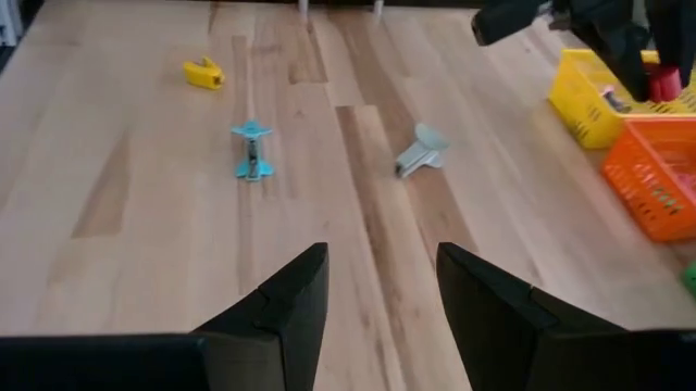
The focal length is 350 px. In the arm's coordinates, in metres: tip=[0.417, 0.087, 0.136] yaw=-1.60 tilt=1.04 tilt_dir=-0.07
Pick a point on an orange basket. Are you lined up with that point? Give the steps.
Orange basket: at (648, 168)
Going straight down, the gripper lands at: (358, 368)
Gap right in the image ~ 0.252 m
Gap up in the image ~ 0.155 m
Image right, in the arm's axes = (cos(yaw), sin(yaw)) = (cos(-1.60), sin(-1.60)) = (-0.029, -1.000)
Image up, in the arm's axes = (-sin(yaw), cos(yaw)) = (1.000, -0.029)
Move = gap right * image right + gap up * image up = 0.252 * (-0.029, -1.000) + 0.155 * (1.000, -0.029) = (0.148, -0.256) m
Target = tip + move = (0.417, 0.087) + (0.148, -0.256) = (0.565, -0.169) m
Distance to move = sqrt(0.148**2 + (-0.256)**2) = 0.296 m
Lined up (within 0.02 m)? 0.296 >= 0.02, so no
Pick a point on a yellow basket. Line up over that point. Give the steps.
Yellow basket: at (593, 120)
Going straight down, the gripper lands at: (358, 368)
Gap right in the image ~ 0.239 m
Gap up in the image ~ 0.231 m
Image right, in the arm's axes = (cos(yaw), sin(yaw)) = (cos(-1.60), sin(-1.60)) = (-0.029, -1.000)
Image up, in the arm's axes = (-sin(yaw), cos(yaw)) = (1.000, -0.029)
Move = gap right * image right + gap up * image up = 0.239 * (-0.029, -1.000) + 0.231 * (1.000, -0.029) = (0.224, -0.246) m
Target = tip + move = (0.417, 0.087) + (0.224, -0.246) = (0.641, -0.159) m
Distance to move = sqrt(0.224**2 + (-0.246)**2) = 0.333 m
Lined up before the move (within 0.02 m)? 0.333 >= 0.02, so no
